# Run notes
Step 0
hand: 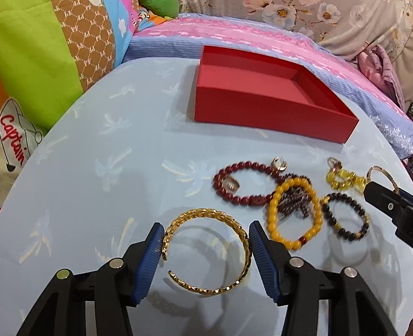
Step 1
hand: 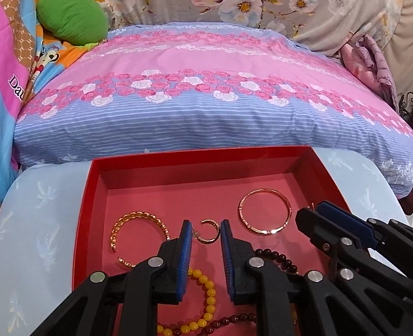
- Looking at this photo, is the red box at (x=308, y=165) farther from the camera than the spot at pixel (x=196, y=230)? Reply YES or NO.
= YES
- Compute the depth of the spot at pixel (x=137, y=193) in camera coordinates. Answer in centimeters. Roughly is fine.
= 20
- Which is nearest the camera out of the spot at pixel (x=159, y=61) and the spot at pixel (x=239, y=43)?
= spot at pixel (x=159, y=61)
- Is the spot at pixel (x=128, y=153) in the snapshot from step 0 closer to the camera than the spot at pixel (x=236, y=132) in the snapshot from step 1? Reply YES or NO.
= YES
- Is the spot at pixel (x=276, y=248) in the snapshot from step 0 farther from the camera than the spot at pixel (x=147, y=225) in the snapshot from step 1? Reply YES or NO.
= NO
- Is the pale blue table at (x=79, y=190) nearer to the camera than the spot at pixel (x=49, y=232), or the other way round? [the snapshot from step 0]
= spot at pixel (x=49, y=232)
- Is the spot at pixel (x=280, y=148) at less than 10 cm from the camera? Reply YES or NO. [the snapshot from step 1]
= NO
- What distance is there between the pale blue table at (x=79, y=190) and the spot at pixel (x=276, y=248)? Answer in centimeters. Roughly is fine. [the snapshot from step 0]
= 17
